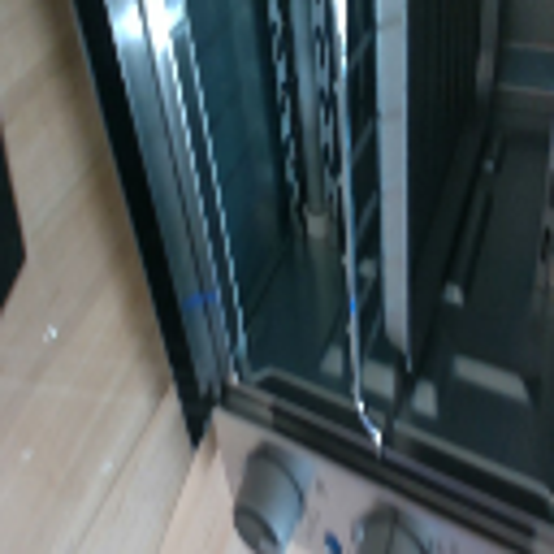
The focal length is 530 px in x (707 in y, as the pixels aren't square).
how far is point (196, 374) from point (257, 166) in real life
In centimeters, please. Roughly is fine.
8 centimeters
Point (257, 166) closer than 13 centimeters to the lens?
no
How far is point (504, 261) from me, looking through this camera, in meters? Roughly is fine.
0.28 meters
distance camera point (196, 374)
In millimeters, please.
246 millimeters
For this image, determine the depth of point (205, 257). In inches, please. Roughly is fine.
9 inches
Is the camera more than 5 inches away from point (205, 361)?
yes
